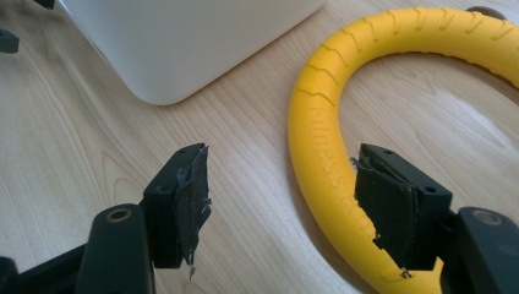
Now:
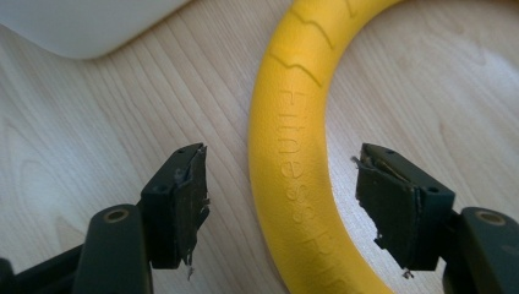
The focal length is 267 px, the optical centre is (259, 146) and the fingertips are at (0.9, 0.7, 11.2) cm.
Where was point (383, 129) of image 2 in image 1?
[379, 139]
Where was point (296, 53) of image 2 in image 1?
[316, 87]
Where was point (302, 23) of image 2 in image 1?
[317, 70]
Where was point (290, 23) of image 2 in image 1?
[309, 71]
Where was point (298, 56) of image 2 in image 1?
[317, 89]
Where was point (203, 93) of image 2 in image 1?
[248, 124]
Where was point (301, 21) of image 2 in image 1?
[315, 69]
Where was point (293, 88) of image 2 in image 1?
[318, 106]
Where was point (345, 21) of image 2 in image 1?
[342, 69]
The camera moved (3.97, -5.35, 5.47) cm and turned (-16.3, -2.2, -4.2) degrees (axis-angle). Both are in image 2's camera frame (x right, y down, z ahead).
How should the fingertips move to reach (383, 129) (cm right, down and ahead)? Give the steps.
Same point in image 1: (379, 139)
Lens distortion: small
Without the rotation = (379, 139) rotated by (16.3, 2.2, 4.2) degrees = (401, 70)
Disparity in y = 70 - 129 = -59 px
Pixels from centre = 70 - 146 = -76 px
Depth = (focal length * move down - pixels from centre * move ahead) / disparity = (267 * (-5.35) - (-76) * 5.47) / (-59) = (-1428.45 - (-415.72)) / (-59) = -1012.73 / (-59) = 17.2 cm
Right of the camera = (x - centre x) * depth / focal length = (383 - 259) * 17.2 / 267 = 8.0 cm
Down from the camera = (y - centre y) * depth / focal length = (129 - 146) * 17.2 / 267 = -1.1 cm
From the fingertips = (right, down, depth) - fingertips = (8.0, -1.1, 17.2) - (0.9, 0.7, 11.2) = (7.1, -1.8, 6.0) cm
Between the fingers? no
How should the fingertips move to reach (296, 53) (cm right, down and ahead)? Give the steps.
Same point in image 1: (316, 87)
Lens distortion: small
Without the rotation = (316, 87) rotated by (16.3, 2.2, 4.2) degrees = (342, 4)
Disparity in y = 4 - 53 = -49 px
Pixels from centre = 4 - 146 = -142 px
Depth = (focal length * move down - pixels from centre * move ahead) / disparity = (267 * (-5.35) - (-142) * 5.47) / (-49) = (-1428.45 - (-776.74)) / (-49) = -651.71 / (-49) = 13.3 cm
Right of the camera = (x - centre x) * depth / focal length = (296 - 259) * 13.3 / 267 = 1.8 cm
Down from the camera = (y - centre y) * depth / focal length = (53 - 146) * 13.3 / 267 = -4.6 cm
From the fingertips = (right, down, depth) - fingertips = (1.8, -4.6, 13.3) - (0.9, 0.7, 11.2) = (0.9, -5.3, 2.1) cm
Between the fingers? no
